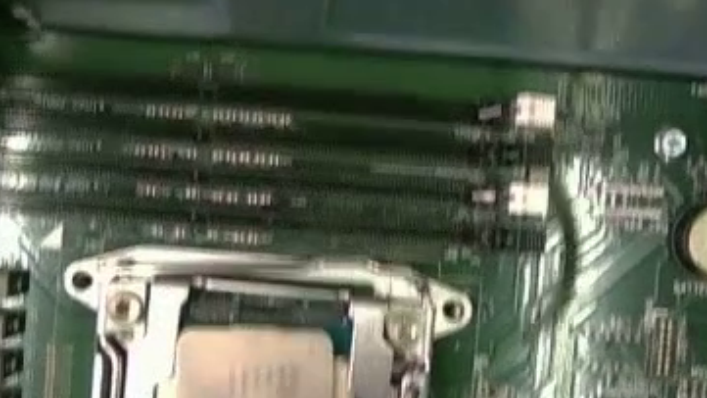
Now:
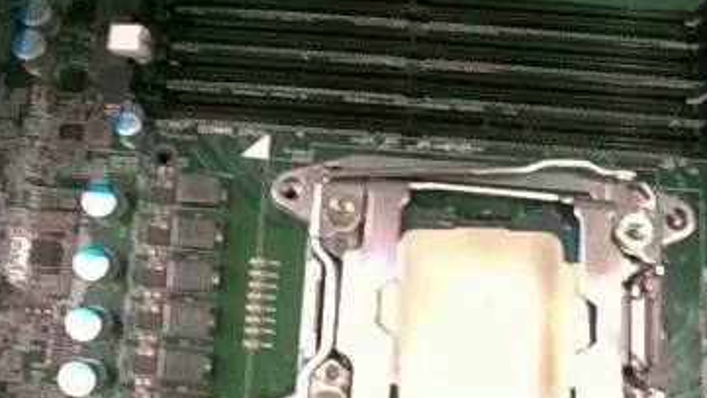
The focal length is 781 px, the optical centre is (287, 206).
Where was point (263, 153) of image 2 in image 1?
[57, 244]
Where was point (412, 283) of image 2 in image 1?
[188, 377]
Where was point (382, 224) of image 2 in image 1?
[163, 321]
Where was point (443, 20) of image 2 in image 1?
[233, 109]
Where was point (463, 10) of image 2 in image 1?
[252, 100]
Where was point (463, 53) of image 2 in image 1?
[251, 144]
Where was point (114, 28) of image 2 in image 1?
out of view
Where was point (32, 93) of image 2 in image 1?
out of view
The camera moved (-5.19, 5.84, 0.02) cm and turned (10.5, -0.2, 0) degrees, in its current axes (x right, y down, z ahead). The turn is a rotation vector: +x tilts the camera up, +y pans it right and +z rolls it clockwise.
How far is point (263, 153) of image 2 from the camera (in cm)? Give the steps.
Match in image 1: (57, 244)
Lens distortion: small
With the camera's turn undone = (57, 244) rotated by (-10.5, 0.2, 0) degrees = (54, 390)
Shift in y = 390 − 153 = 237 px
Pixels from centre = 390 − 206 = 184 px
Depth = (focal length × move down − pixels from centre × move ahead) ÷ shift = (781 × 5.84 − 184 × 0.02) ÷ 237 = (4561.04 − 3.68) ÷ 237 = 4557.36 ÷ 237 = 19.2 cm
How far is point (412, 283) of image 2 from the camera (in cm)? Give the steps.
Match in image 1: (188, 377)
Lens distortion: small
With the camera's turn undone = (188, 377) rotated by (-10.5, 0.2, 0) degrees = (185, 535)
Shift in y = 535 − 283 = 252 px
Pixels from centre = 535 − 206 = 329 px
Depth = (focal length × move down − pixels from centre × move ahead) ÷ shift = (781 × 5.84 − 329 × 0.02) ÷ 252 = (4561.04 − 6.58) ÷ 252 = 4554.46 ÷ 252 = 18.1 cm
